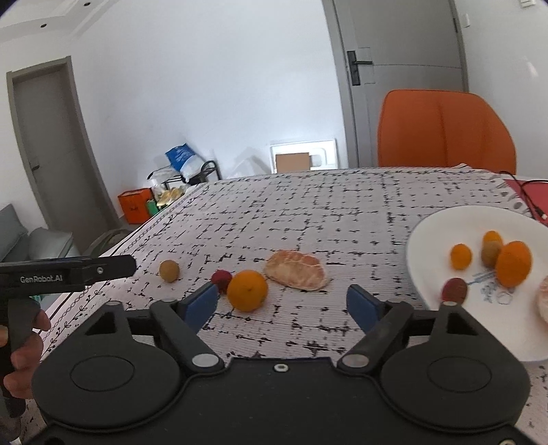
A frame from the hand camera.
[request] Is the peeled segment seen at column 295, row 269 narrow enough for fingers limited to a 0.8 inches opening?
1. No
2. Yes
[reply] 1. No
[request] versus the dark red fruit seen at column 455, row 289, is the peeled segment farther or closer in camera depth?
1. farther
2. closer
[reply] 1. farther
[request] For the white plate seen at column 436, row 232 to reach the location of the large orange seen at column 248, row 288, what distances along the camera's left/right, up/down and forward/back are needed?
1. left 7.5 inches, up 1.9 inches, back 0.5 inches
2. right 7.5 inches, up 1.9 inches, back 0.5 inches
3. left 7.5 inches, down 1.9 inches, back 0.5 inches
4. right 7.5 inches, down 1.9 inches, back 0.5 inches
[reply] 3. left 7.5 inches, down 1.9 inches, back 0.5 inches
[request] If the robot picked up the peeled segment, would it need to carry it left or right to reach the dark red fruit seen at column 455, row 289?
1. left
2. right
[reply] 2. right
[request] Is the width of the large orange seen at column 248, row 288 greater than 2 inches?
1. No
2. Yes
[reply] 1. No
